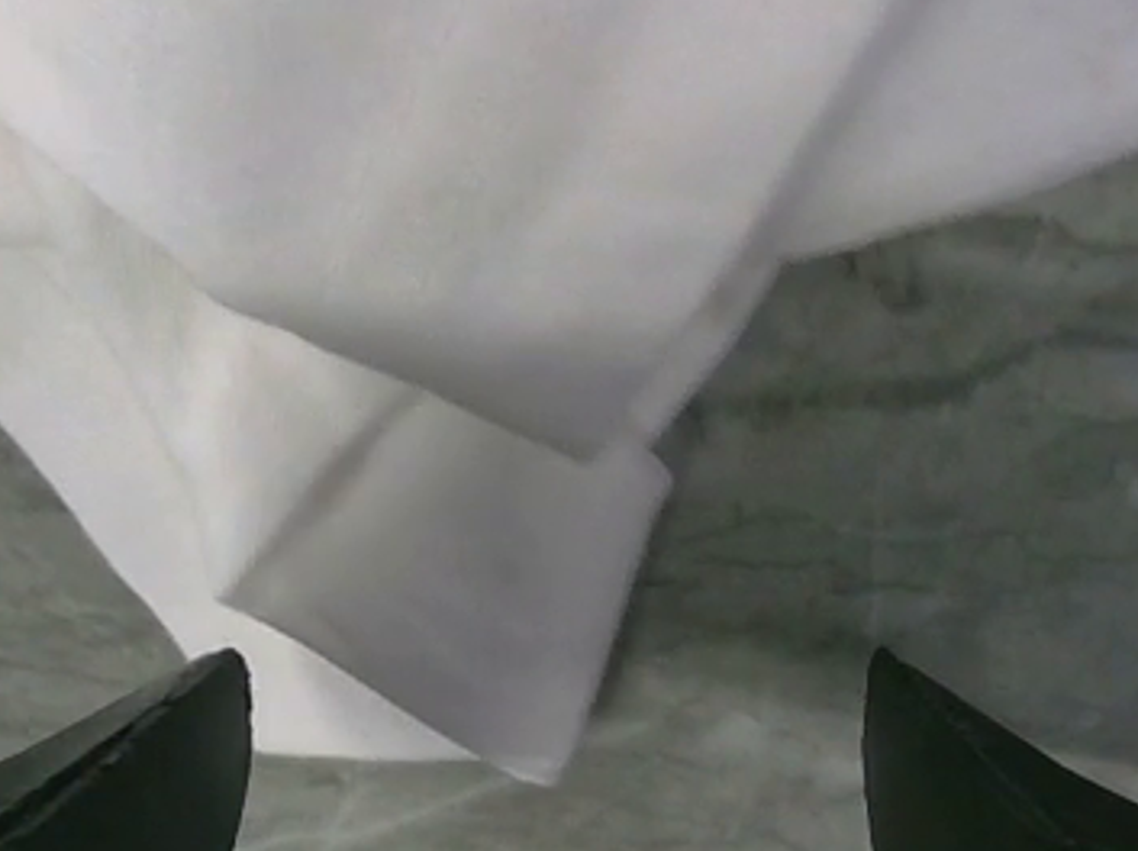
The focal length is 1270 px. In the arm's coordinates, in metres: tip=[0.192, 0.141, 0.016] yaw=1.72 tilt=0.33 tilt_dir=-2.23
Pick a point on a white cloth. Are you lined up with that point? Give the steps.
White cloth: at (330, 133)
Going straight down, the gripper lands at: (550, 686)
Gap right in the image ≈ -0.005 m
Gap up in the image ≈ 0.076 m
Image right, in the arm's axes = (cos(yaw), sin(yaw)) = (cos(1.72), sin(1.72)) = (-0.149, 0.989)
Image up, in the arm's axes = (-sin(yaw), cos(yaw)) = (-0.989, -0.149)
Move = gap right · image right + gap up · image up = -0.005 · (-0.149, 0.989) + 0.076 · (-0.989, -0.149) = (-0.074, -0.016) m
Goal = tip + move = (0.192, 0.141) + (-0.074, -0.016) = (0.118, 0.125) m
Distance to move = √((-0.074)² + (-0.016)²) = 0.076 m
Lined up (within 0.02 m)? 0.076 ≥ 0.02, so no
